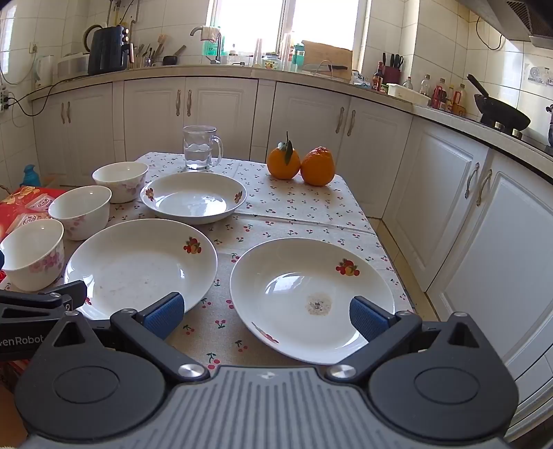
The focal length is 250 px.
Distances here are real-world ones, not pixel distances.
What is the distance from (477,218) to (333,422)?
98.0 cm

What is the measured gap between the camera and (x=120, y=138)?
1236 mm

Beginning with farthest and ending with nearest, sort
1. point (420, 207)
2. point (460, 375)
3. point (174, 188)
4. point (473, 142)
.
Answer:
point (420, 207) → point (473, 142) → point (174, 188) → point (460, 375)

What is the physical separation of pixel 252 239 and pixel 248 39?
5.557 feet

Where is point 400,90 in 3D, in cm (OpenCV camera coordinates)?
(71.2, -78.8, 107.8)

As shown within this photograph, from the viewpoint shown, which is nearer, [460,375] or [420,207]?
[460,375]

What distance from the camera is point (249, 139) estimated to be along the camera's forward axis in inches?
49.63

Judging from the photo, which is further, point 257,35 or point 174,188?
point 257,35

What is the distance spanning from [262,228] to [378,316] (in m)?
0.320

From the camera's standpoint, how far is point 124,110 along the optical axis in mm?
1144

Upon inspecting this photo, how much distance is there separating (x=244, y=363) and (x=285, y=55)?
5.627 feet

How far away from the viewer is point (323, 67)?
1.347m

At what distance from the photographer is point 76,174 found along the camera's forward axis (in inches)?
53.21

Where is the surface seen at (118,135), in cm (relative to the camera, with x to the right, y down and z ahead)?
(-86.4, -59.2, 122.5)

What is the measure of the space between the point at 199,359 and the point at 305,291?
14.7 cm

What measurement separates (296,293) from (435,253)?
930 millimetres

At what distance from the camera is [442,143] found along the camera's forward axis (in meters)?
0.884

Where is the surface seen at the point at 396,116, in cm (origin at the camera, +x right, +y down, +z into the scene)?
(68.5, -64.2, 113.6)

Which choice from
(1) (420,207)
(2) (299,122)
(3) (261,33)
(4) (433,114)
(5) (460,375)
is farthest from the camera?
(3) (261,33)

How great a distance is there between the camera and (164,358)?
6.1 centimetres

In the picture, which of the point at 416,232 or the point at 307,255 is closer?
the point at 307,255

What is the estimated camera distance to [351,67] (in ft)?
4.464

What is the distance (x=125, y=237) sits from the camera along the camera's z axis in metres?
0.305
